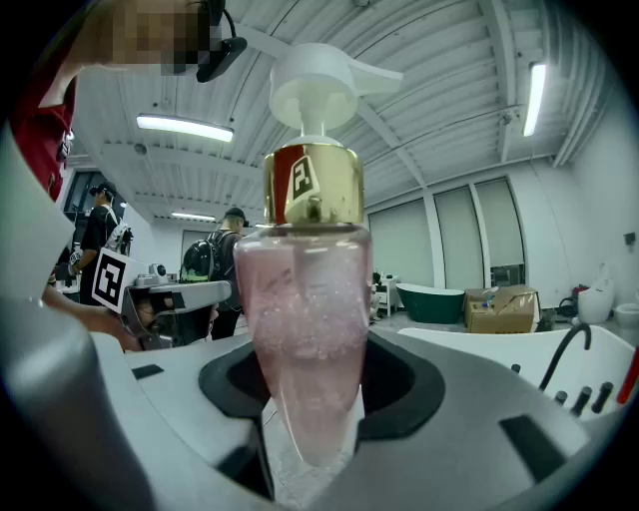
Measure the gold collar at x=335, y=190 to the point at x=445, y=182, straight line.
407 cm

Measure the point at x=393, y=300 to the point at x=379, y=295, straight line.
37 cm

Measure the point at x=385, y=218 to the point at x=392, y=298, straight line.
216 cm

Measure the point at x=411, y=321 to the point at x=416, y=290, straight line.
62 cm

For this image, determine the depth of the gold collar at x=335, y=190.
7 cm

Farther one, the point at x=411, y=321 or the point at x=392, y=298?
the point at x=392, y=298

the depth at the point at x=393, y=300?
322 cm

